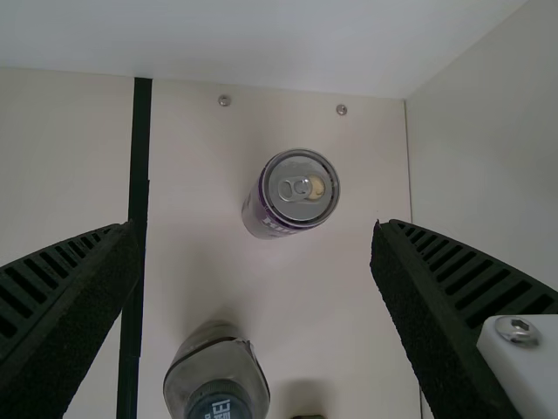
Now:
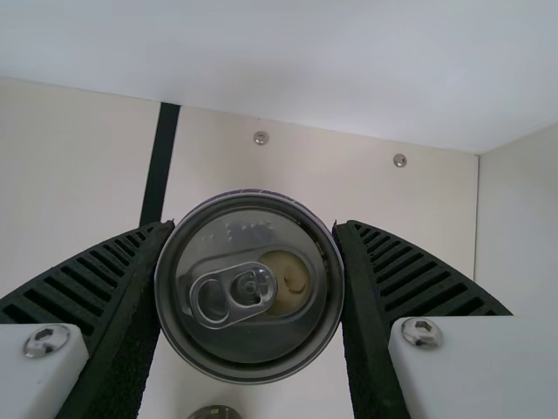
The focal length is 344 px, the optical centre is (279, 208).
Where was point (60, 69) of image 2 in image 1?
[42, 53]
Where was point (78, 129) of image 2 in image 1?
[63, 107]
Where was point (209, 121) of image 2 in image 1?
[178, 90]
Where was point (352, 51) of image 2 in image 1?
[289, 15]
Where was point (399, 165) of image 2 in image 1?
[341, 113]
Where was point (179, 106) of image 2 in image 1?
[150, 80]
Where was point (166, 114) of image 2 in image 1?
[140, 89]
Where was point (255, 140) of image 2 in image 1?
[220, 103]
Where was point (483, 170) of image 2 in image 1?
[408, 111]
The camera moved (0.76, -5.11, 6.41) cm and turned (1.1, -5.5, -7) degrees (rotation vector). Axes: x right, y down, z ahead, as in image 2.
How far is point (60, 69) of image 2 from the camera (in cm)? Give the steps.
Same point in image 1: (42, 53)
Lens distortion: small
With the camera's turn undone = (42, 53) rotated by (-1.1, 5.5, 7) degrees = (108, 45)
Shift in x = 108 − 60 = 48 px
Pixels from centre = 108 − 279 = -171 px
Depth = (focal length × move right − pixels from centre × move ahead) / shift = (344 × 0.76 − (-171) × 6.41) / 48 = (261.44 − (-1096.11)) / 48 = 1357.55 / 48 = 28.3 cm
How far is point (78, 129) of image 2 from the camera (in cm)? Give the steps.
Same point in image 1: (63, 107)
Lens distortion: small
With the camera's turn undone = (63, 107) rotated by (-1.1, 5.5, 7) degrees = (120, 97)
Shift in x = 120 − 78 = 42 px
Pixels from centre = 120 − 279 = -159 px
Depth = (focal length × move right − pixels from centre × move ahead) / shift = (344 × 0.76 − (-159) × 6.41) / 42 = (261.44 − (-1019.19)) / 42 = 1280.63 / 42 = 30.5 cm
